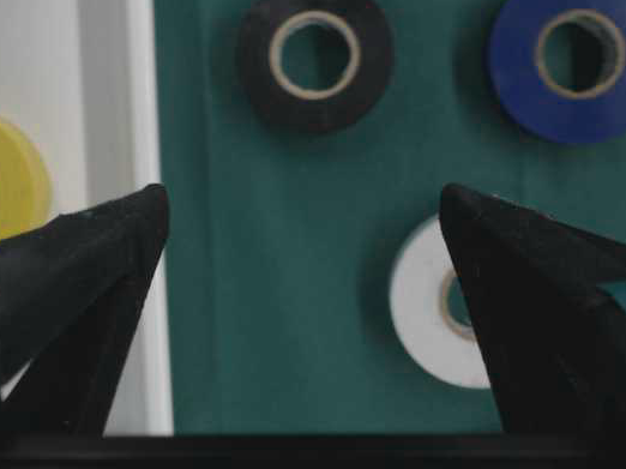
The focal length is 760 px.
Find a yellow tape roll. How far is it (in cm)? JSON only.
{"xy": [5, 178], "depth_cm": 32.2}
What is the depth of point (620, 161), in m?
0.34
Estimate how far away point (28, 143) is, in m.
0.33
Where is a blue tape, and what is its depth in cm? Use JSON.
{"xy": [565, 120], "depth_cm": 32.0}
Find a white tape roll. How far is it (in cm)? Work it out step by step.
Pixel: (440, 348)
Endpoints: (406, 242), (451, 383)
Size in pixels = √((451 - 406)² + (383 - 242)²) = 148 px
True size ≈ 6.3 cm
Distance from the camera = focal length · true size / size in pixels = 760 · 6.3 / 148 = 32.4 cm
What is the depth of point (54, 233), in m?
0.13
